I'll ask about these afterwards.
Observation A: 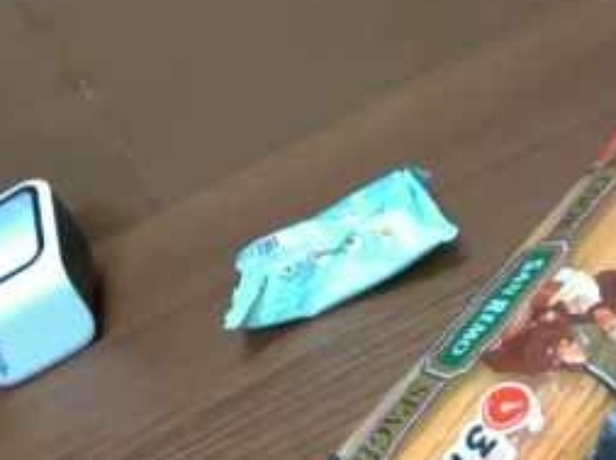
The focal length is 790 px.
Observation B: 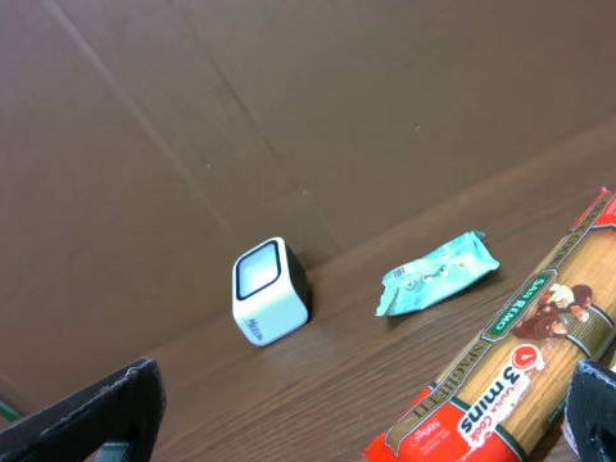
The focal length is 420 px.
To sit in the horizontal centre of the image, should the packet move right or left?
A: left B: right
A
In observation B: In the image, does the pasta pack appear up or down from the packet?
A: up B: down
B
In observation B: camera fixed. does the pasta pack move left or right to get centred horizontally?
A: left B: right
A
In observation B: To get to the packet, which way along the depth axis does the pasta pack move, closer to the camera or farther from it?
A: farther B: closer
A
